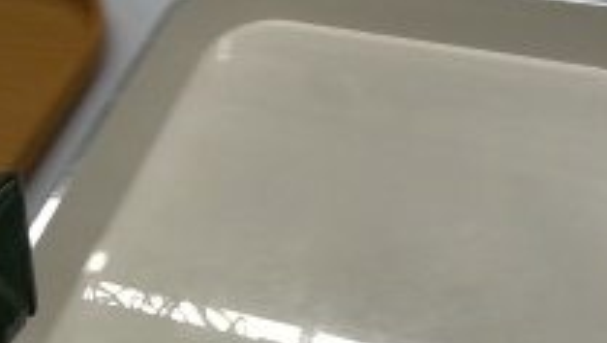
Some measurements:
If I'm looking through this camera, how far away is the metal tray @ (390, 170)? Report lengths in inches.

Approx. 7 in.

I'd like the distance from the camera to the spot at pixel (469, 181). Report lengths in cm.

Approx. 17 cm.

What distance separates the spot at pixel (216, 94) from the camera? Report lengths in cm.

Approx. 19 cm.

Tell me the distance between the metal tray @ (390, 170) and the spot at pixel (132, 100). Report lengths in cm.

Approx. 7 cm.

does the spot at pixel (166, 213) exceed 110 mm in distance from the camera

Yes.

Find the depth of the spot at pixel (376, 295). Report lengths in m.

Approx. 0.15 m.

